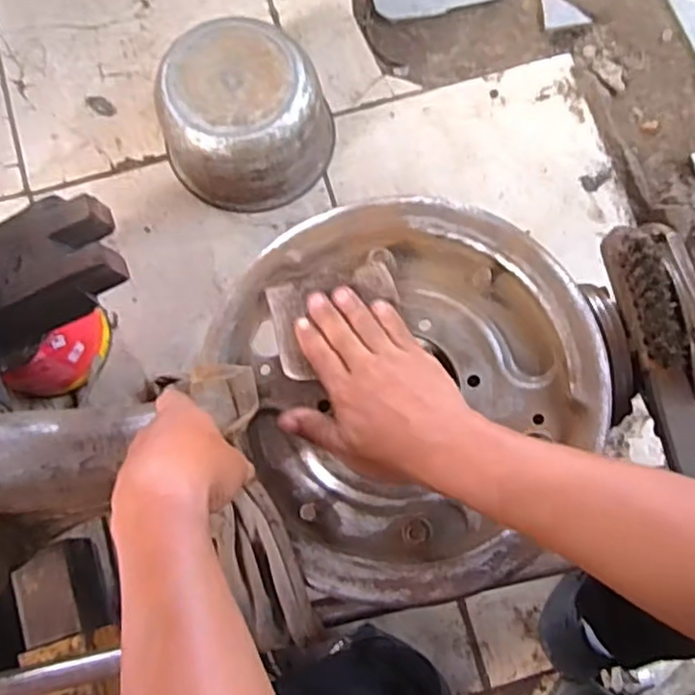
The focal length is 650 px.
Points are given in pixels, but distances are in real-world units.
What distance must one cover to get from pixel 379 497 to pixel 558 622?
1.215ft

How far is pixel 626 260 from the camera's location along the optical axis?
49.0cm

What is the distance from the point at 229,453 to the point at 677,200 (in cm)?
75.3

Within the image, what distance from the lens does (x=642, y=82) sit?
37.36 inches

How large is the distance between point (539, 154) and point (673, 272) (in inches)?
19.22

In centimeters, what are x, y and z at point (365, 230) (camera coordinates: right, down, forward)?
(1.5, -8.9, 50.7)

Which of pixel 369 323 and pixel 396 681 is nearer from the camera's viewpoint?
pixel 369 323

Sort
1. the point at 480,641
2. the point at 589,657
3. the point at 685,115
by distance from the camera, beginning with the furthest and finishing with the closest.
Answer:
the point at 685,115 → the point at 480,641 → the point at 589,657

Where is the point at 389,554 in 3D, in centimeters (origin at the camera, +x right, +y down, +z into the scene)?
(3.0, 14.9, 45.1)

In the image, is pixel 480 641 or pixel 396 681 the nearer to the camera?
pixel 396 681

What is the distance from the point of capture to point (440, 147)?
3.056ft

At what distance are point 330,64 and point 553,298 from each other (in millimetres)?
653

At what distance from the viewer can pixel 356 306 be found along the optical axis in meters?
0.49

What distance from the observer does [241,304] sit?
19.98 inches

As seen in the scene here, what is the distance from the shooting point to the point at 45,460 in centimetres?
49.0

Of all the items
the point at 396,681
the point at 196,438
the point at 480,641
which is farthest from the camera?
the point at 480,641

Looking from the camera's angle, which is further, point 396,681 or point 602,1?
point 602,1

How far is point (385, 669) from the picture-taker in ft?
1.99

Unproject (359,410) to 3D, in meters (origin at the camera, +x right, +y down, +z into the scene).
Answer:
(0.009, 0.043, 0.429)

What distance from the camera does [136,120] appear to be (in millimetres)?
971

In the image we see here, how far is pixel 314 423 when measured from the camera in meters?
0.45

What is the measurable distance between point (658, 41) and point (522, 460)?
0.85 m

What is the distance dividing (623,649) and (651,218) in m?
0.57
